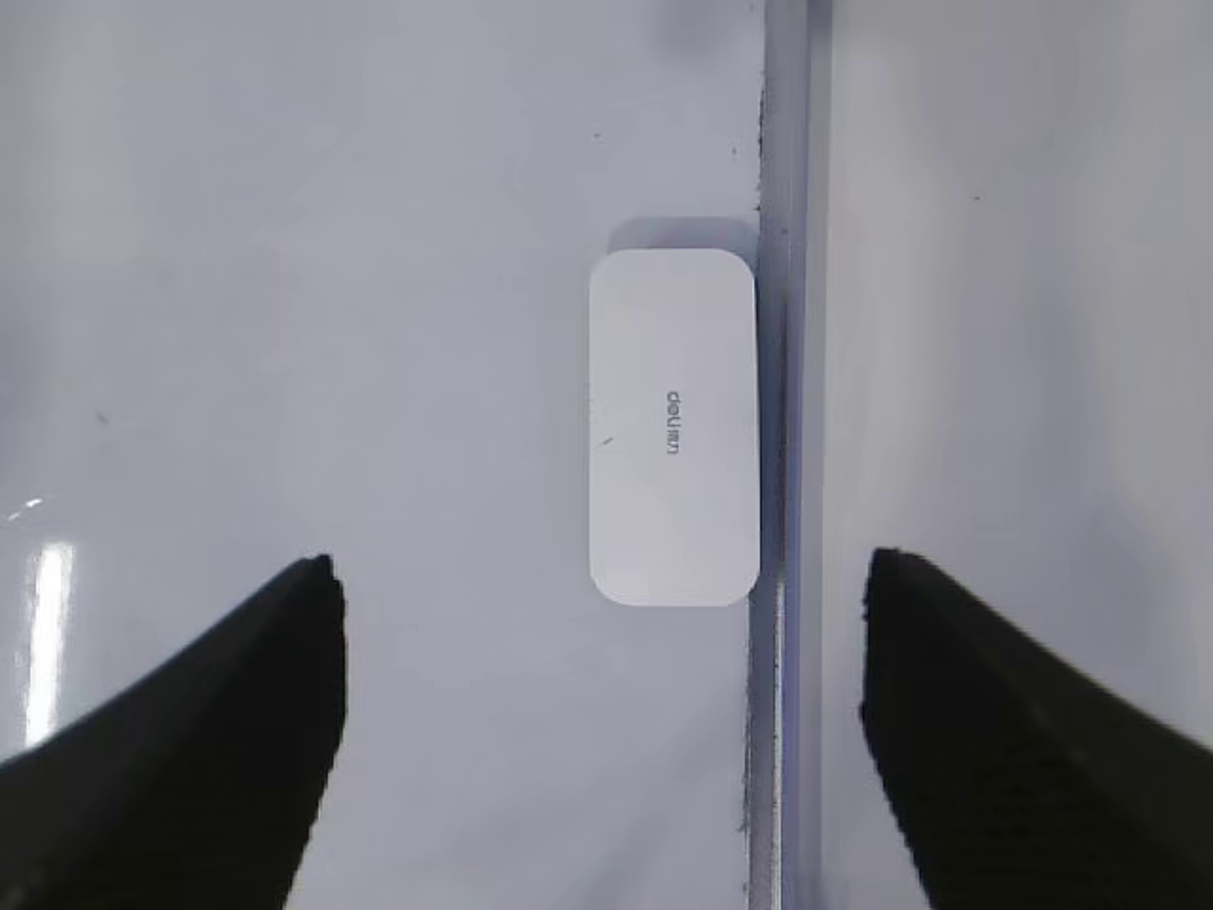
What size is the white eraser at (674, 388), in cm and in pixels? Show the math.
Actual size ≈ 14.2 cm
Opposite edges: (674, 251), (674, 605)
Apparent size = 605 - 251 = 354 px
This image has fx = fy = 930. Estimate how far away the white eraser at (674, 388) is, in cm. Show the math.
Depth = focal length × actual size / apparent size = 930 × 14.2 / 354 = 37.3 cm
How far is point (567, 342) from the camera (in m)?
0.382
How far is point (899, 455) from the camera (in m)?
0.377
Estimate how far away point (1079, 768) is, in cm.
7.3
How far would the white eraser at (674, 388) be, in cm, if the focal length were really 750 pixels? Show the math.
Depth = focal length × actual size / apparent size = 750 × 14.2 / 354 = 30.1 cm
